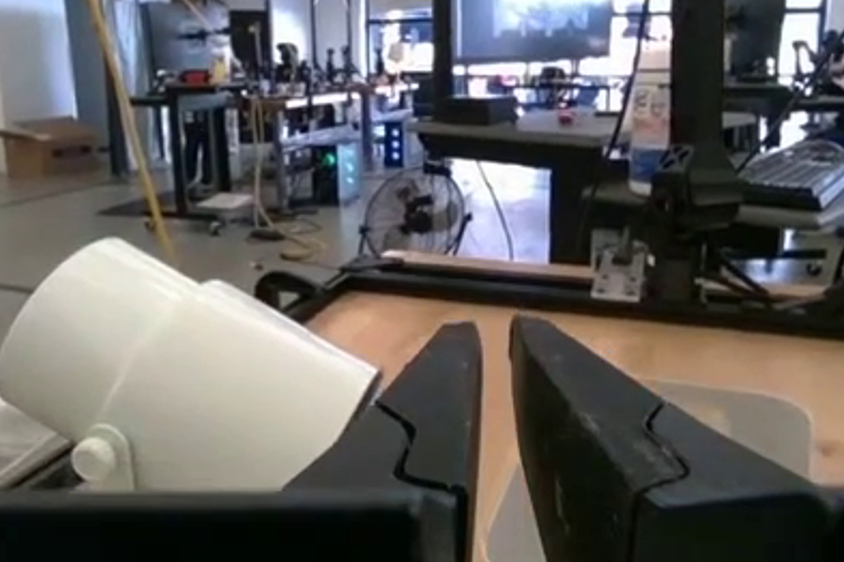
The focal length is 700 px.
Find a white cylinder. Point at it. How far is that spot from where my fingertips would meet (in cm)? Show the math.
Where the fingertips would meet: pixel (488, 337), depth ~ 11.0 cm
White cylinder: pixel (144, 355), depth ~ 29.5 cm
Forward = object depth - fingertip depth = 29.5 - 11.0 = 18.5 cm
Right of the fingertips ~ -12.9 cm
Down from the fingertips ~ 4.0 cm
Distance = sqrt(forward**2 + right**2 + down**2) = sqrt(18.5**2 + (-12.9)**2 + 4.0**2) = 22.9 cm
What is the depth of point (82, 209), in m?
5.132
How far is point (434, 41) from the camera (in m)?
1.318
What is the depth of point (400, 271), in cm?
86.1
